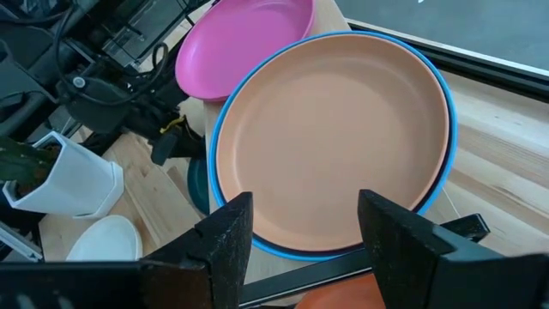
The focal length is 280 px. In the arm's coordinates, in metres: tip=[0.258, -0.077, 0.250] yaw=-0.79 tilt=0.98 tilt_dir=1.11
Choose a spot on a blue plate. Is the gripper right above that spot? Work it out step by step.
Blue plate: at (454, 129)
Where the gripper would land: (355, 247)
Error right in the image ≈ 0.074 m
Error up in the image ≈ 0.066 m
Image right, in the arm's axes = (cos(yaw), sin(yaw)) = (cos(-0.79), sin(-0.79)) = (0.704, -0.710)
Image up, in the arm's axes = (-sin(yaw), cos(yaw)) = (0.710, 0.704)
Move = error right × image right + error up × image up = 0.074 × (0.704, -0.710) + 0.066 × (0.710, 0.704) = (0.099, -0.006) m
Goal = tip + move = (0.258, -0.077) + (0.099, -0.006) = (0.357, -0.083) m
Length of the move = √(0.099² + (-0.006)²) = 0.099 m
Lined up (within 0.02 m)? 0.099 ≥ 0.02, so no
